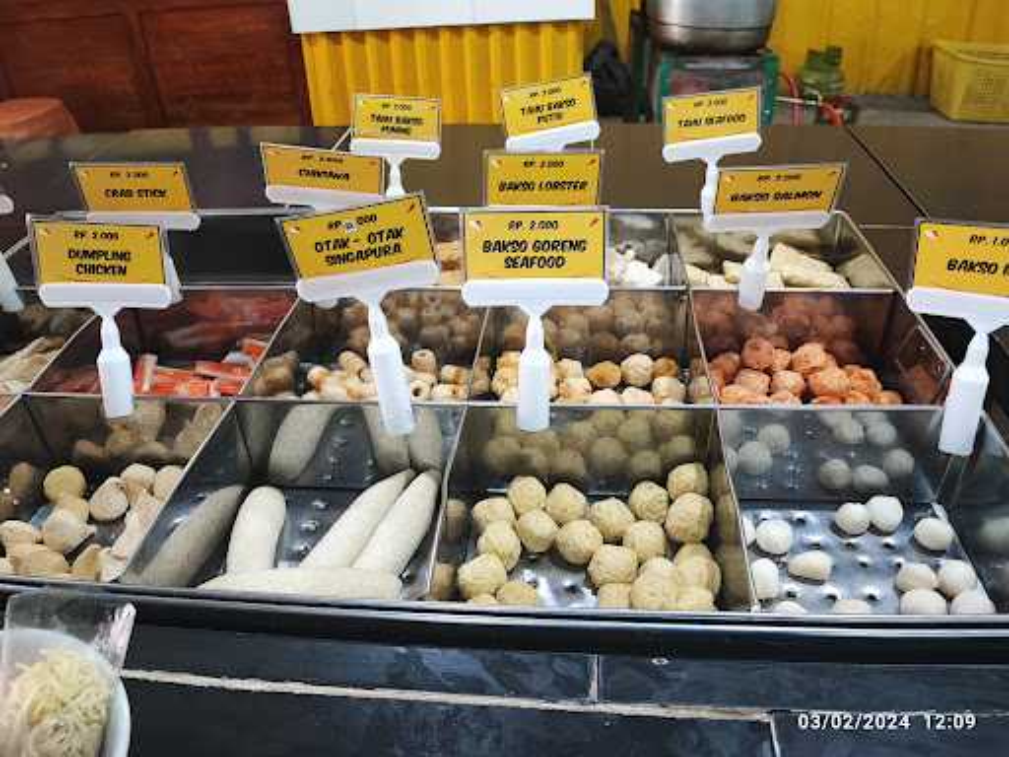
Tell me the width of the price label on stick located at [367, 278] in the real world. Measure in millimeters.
approximately 79 millimeters
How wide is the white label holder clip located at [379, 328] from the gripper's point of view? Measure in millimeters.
approximately 79 millimeters
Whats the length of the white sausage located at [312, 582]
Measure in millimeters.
approximately 107 millimeters
